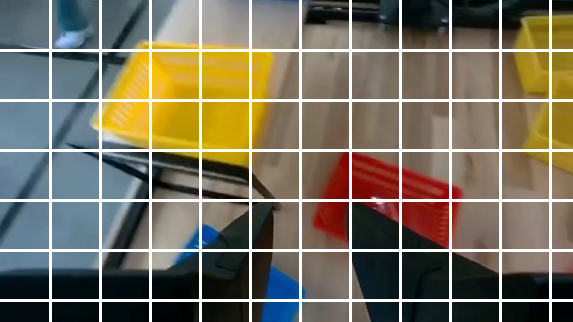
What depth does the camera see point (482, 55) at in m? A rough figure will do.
around 0.5 metres
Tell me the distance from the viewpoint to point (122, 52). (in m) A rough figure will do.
around 1.9 metres
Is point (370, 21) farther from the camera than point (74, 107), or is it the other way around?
point (74, 107)
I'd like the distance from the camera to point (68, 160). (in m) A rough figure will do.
around 1.6 metres
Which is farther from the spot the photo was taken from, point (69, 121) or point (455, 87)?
point (69, 121)
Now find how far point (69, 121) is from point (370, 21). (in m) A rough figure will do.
around 1.8 metres
